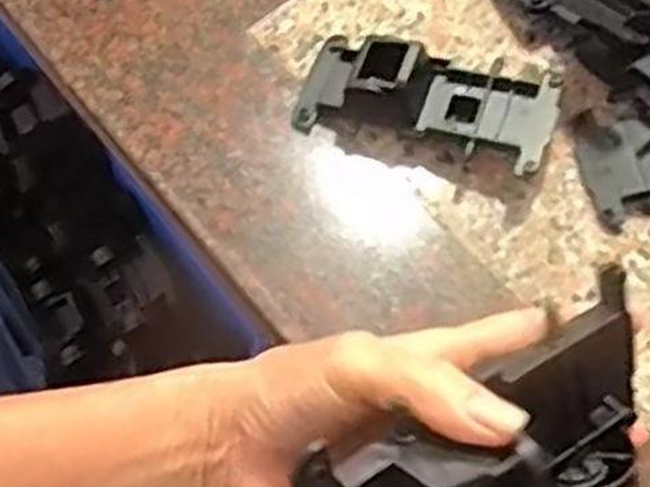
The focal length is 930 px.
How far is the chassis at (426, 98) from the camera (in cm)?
55.5
